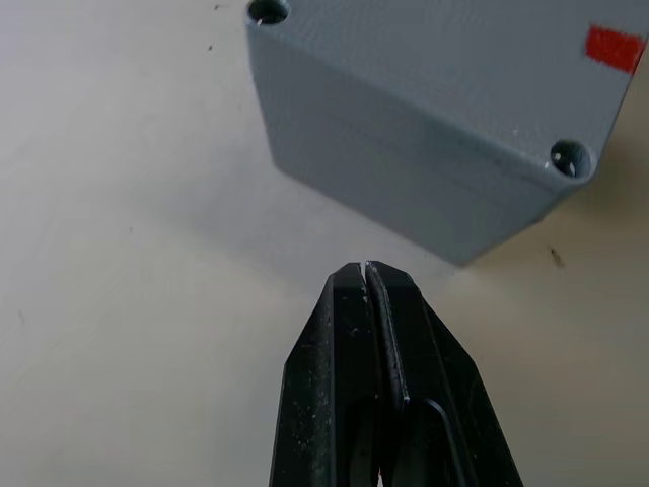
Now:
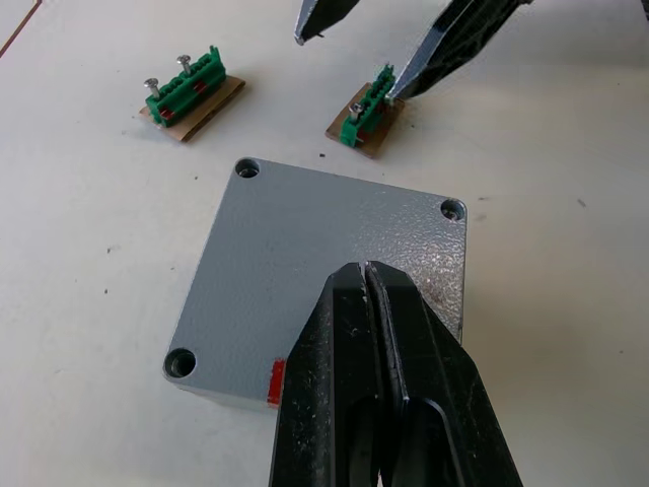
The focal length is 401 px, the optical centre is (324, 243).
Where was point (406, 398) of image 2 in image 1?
on the gripper
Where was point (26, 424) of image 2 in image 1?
[115, 163]
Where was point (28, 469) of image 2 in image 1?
[116, 205]
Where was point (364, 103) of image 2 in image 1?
out of view
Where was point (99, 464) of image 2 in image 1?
[187, 215]
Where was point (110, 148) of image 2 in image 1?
out of view
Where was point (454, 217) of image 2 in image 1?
moved
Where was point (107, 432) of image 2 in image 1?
[198, 187]
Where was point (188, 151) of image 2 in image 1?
out of view
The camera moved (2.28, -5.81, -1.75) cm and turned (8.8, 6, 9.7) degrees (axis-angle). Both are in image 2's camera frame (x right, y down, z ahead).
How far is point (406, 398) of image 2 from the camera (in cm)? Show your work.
Match in image 1: it moves with the camera, so can't triangulate
Depth by eye ~ 5.8 cm
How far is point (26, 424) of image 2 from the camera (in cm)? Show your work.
Match in image 1: (115, 163)
Lens distortion: small
With the camera's turn undone = (115, 163) rotated by (-8.8, -6, -9.7) degrees = (55, 264)
Parallax in y = 264 - 424 = -160 px
Pixels from centre = 264 - 243 = 21 px
Depth = (focal length * move down - pixels from centre * move ahead) / parallax = (401 * (-5.81) - 21 * (-1.75)) / (-160) = (-2329.81 - (-36.75)) / (-160) = -2293.06 / (-160) = 14.3 cm
